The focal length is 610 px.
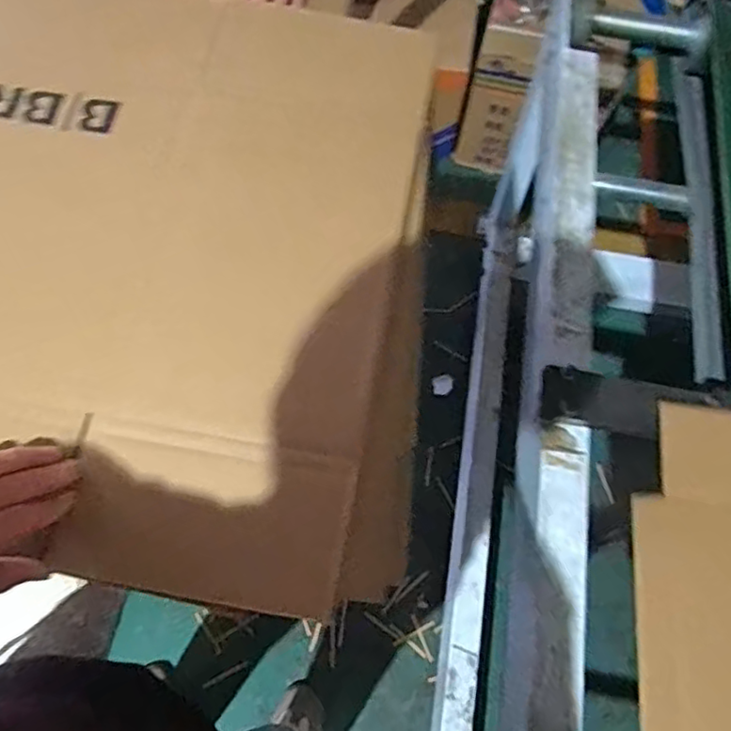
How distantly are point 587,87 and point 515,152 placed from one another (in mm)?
397

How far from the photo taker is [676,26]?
3.103ft

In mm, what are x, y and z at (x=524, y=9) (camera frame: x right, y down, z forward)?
(392, -876, 1524)

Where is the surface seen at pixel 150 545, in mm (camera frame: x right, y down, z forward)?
(-138, 116, 391)

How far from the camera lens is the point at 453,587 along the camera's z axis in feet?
3.752

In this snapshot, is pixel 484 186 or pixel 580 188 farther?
pixel 484 186

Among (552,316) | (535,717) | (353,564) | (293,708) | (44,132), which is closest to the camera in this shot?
(353,564)

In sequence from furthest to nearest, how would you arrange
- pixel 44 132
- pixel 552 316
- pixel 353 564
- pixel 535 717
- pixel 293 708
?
pixel 293 708 → pixel 552 316 → pixel 535 717 → pixel 44 132 → pixel 353 564

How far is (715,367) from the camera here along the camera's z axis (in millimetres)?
767

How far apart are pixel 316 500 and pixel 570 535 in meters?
0.349

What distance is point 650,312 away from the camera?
1.430 m

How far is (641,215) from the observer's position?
5.597ft

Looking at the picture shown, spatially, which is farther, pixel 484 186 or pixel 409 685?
pixel 484 186

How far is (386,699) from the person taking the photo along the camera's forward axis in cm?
124.6

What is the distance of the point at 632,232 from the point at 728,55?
86.1 cm

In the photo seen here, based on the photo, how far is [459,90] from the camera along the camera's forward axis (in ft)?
5.226

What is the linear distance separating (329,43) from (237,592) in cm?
42.9

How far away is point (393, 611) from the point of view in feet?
4.336

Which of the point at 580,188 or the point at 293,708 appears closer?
the point at 580,188

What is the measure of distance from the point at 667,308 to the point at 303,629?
1078 mm

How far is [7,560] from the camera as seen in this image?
0.368 meters

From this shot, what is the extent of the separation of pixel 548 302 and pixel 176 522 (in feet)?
1.803

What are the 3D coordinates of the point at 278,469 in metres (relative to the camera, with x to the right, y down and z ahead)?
(-0.058, 0.069, 0.402)
